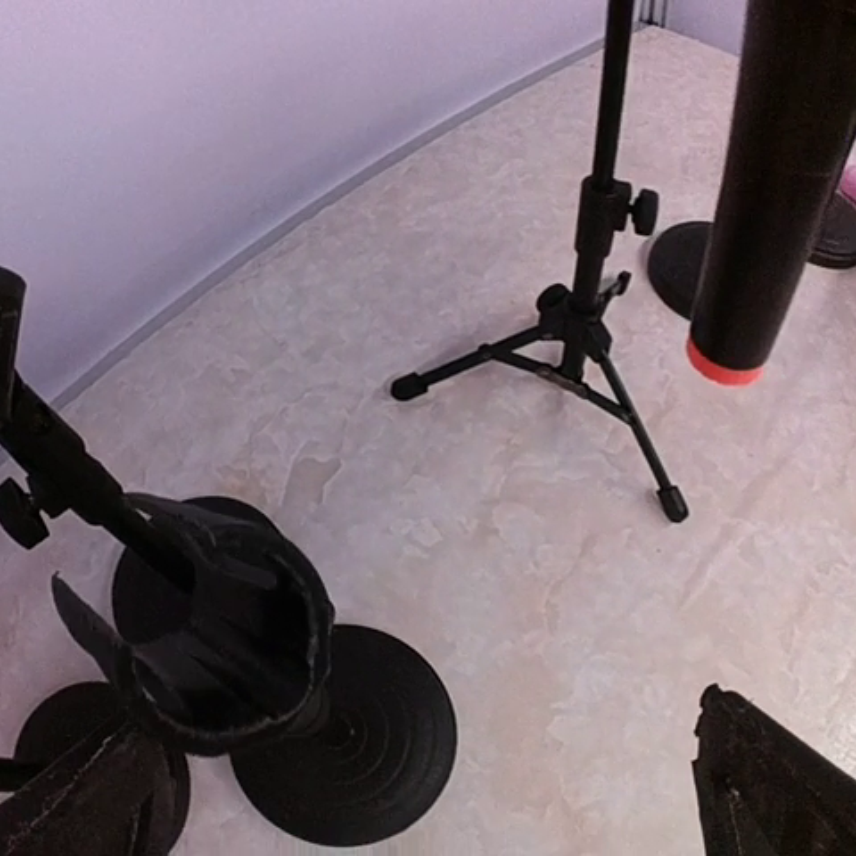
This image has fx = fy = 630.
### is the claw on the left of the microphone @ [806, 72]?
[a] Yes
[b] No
a

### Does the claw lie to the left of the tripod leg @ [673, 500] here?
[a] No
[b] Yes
b

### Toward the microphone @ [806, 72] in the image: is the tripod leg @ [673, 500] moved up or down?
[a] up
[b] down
a

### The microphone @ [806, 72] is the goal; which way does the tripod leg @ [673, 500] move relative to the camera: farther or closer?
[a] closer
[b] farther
a

